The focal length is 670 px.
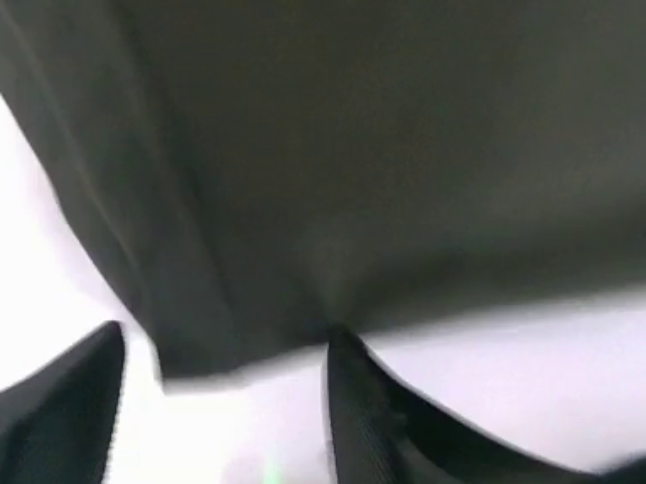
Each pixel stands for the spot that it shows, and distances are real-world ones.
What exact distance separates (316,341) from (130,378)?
2.26 inches

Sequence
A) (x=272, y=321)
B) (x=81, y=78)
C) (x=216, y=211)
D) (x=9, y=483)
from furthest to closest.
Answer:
(x=272, y=321) → (x=216, y=211) → (x=81, y=78) → (x=9, y=483)

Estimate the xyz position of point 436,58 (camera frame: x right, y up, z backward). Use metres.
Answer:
(0.018, 0.030, -0.111)

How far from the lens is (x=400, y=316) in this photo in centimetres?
15.4

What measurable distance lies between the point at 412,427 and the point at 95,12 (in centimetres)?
7.6

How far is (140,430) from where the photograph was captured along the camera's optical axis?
199mm

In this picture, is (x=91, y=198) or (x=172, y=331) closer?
(x=91, y=198)

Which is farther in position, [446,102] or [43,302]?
[43,302]

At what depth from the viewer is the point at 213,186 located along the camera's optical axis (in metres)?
0.123

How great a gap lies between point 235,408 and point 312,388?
0.97 inches

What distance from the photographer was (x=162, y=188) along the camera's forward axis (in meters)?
0.121

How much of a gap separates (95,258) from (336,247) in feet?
0.172

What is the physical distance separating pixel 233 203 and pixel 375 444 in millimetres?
56

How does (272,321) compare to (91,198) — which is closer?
(91,198)

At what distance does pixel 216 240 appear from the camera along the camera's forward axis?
131mm

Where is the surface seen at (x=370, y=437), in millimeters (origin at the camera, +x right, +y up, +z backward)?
(6, -27, -93)

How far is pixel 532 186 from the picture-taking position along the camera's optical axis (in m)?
0.131

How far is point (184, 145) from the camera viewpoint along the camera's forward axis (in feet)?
0.380

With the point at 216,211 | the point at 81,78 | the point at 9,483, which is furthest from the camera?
the point at 216,211

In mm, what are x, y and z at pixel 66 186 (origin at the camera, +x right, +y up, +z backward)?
(-50, 11, -125)

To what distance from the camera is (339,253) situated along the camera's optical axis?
0.138 m

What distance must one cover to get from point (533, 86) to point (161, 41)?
6.2 centimetres

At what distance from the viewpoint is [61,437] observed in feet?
0.313
